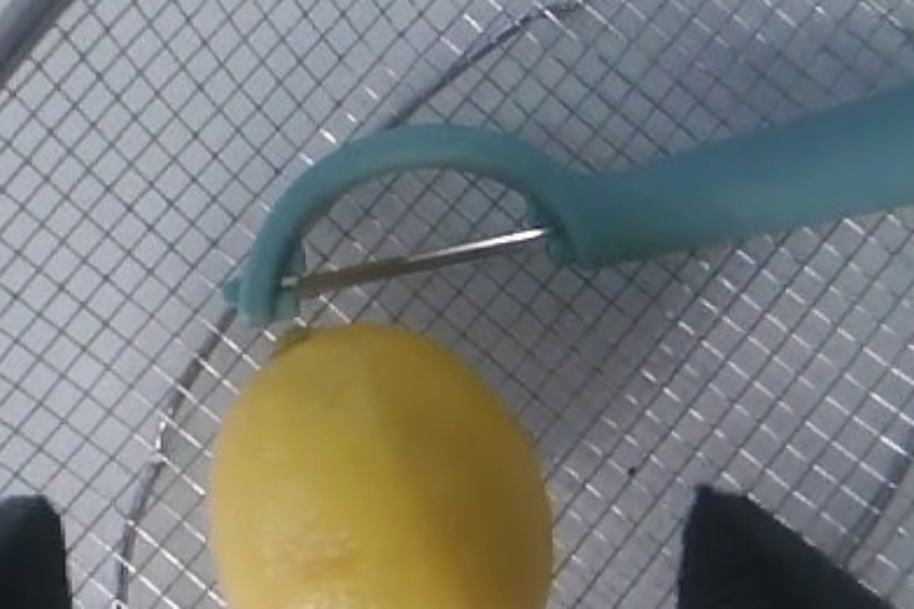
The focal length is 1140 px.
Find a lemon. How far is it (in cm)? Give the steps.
Pixel: (376, 491)
Opposite edges: (211, 521), (551, 521)
Apparent size = 551 - 211 = 340 px
True size ≈ 5.6 cm
Distance = focal length × true size / apparent size = 1140 × 5.6 / 340 = 18.8 cm
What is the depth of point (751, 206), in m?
0.22
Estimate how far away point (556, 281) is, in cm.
23.3
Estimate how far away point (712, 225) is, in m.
0.22
